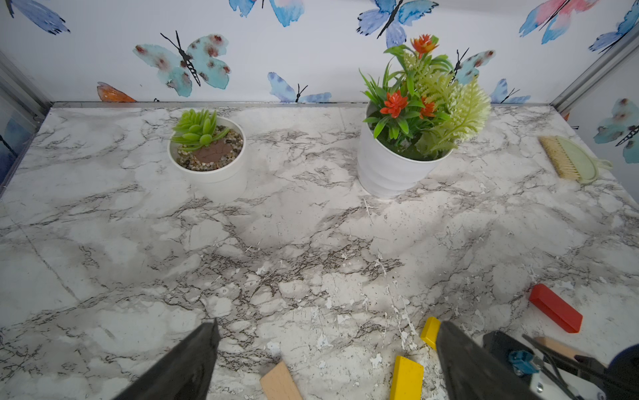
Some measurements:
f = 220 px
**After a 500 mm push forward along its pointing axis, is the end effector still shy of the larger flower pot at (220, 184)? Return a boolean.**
false

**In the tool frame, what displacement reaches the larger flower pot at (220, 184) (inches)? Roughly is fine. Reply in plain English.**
The TCP reaches the larger flower pot at (220, 184) after a tool-frame translation of 5 in to the left, 1 in down and 8 in forward.

